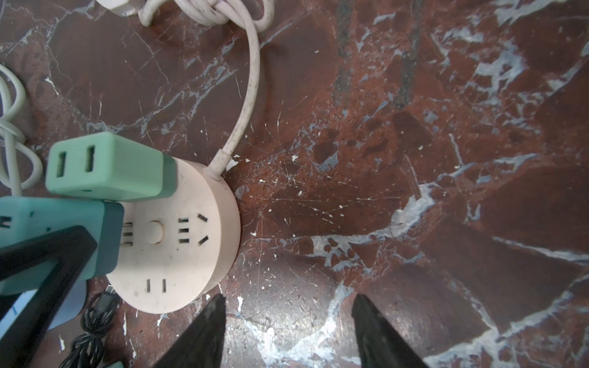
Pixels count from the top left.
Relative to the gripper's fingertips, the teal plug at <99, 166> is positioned nine centimetres to the left, five centimetres up and three centimetres forward.
